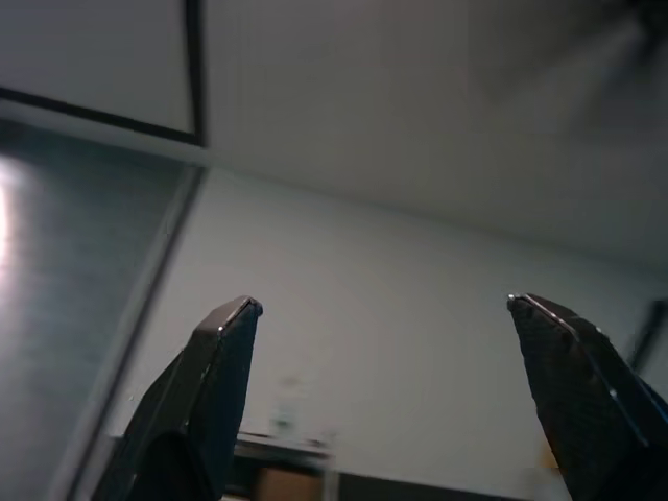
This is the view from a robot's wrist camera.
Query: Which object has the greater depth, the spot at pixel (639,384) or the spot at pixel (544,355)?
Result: The spot at pixel (544,355)
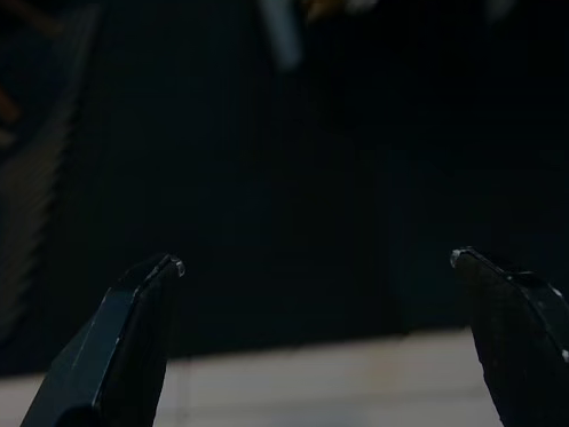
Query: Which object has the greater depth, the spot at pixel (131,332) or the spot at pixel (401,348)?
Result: The spot at pixel (401,348)
